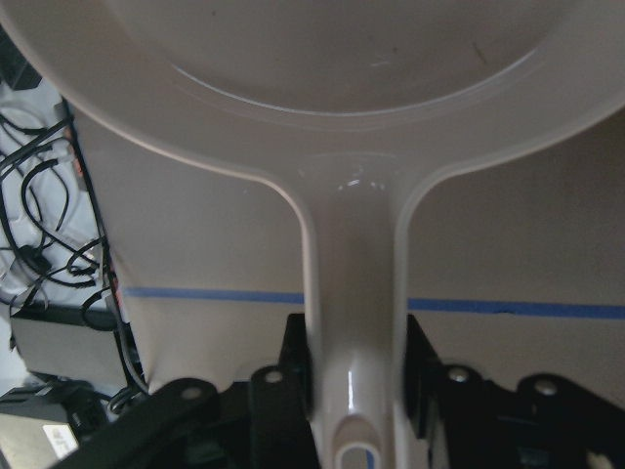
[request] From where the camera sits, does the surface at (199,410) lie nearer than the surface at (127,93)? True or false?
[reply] true
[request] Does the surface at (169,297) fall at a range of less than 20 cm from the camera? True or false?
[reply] false
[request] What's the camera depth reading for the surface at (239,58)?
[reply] about 17.9 cm
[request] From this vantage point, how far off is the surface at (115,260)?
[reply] about 41.5 cm
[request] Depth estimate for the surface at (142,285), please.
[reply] about 41.8 cm
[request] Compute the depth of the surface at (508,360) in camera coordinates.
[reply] about 33.2 cm
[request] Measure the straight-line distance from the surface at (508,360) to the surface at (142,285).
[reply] about 31.5 cm
